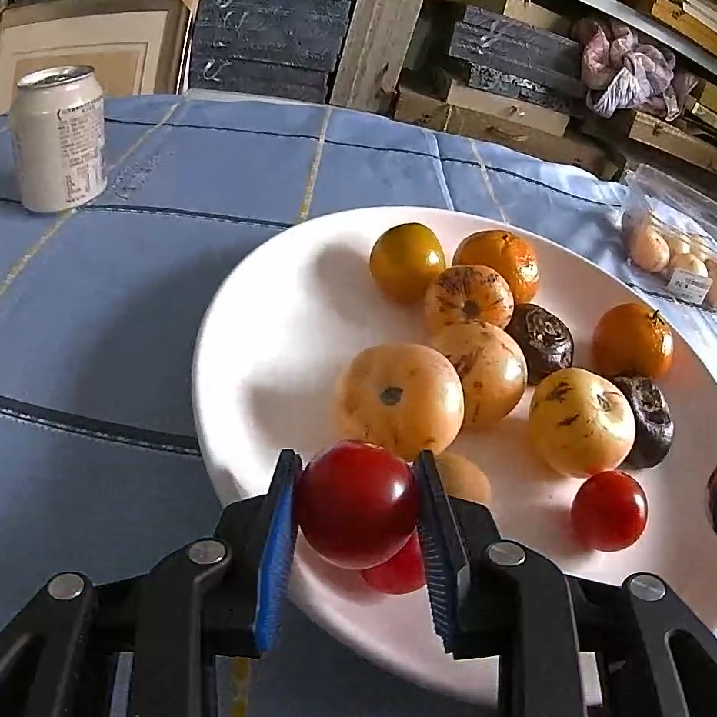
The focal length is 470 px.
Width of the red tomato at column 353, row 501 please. 3.0 centimetres
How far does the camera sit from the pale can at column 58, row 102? 20.9 centimetres
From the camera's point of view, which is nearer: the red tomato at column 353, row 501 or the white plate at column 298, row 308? the red tomato
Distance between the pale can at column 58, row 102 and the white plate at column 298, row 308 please 19.4 centimetres
